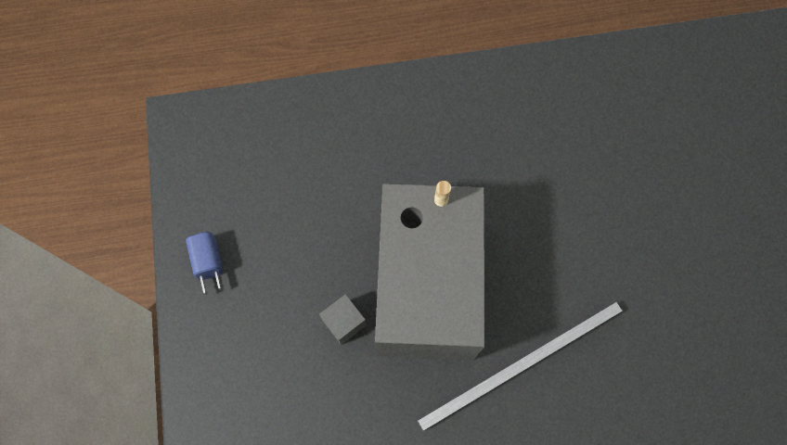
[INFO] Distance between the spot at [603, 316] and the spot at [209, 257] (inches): 13
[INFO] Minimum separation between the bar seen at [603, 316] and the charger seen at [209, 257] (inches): 8
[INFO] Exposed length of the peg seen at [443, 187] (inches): 1
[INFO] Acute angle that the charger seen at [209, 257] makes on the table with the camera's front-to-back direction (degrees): 17
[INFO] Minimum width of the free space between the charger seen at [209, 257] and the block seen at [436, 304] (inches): 5
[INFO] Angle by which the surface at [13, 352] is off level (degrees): 90
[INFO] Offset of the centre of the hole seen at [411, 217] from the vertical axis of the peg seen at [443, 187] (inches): 1
